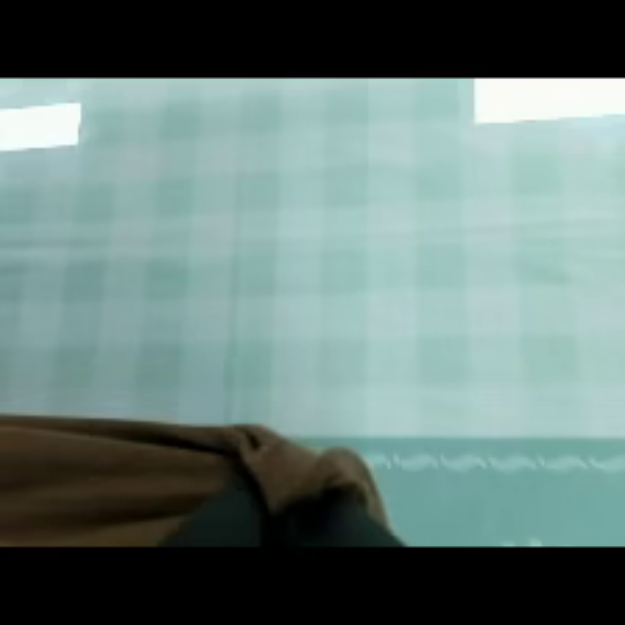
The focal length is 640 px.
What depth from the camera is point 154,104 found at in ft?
2.067

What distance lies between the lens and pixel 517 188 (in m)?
0.539

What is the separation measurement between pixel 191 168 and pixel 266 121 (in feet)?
0.276

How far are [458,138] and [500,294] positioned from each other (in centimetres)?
14.5

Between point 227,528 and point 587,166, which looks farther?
point 587,166

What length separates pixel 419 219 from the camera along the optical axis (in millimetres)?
552

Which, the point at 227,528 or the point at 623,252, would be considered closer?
the point at 227,528

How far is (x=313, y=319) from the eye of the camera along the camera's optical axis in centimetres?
54.5

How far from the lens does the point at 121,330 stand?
57.0cm

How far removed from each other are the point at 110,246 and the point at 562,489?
0.433m

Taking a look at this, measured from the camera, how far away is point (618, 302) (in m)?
0.500

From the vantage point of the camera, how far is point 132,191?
0.609 m

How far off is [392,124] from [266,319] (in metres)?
0.214

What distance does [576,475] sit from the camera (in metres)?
0.472

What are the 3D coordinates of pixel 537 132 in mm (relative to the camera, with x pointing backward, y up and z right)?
(-547, 183, 226)

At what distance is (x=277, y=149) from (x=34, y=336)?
282 mm

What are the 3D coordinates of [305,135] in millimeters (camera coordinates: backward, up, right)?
(-594, 197, 32)

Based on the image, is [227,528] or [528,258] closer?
[227,528]

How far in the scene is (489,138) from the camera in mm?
554

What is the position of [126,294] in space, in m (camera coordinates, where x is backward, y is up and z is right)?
(-0.581, 0.048, -0.131)

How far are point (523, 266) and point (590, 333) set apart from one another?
0.243 ft
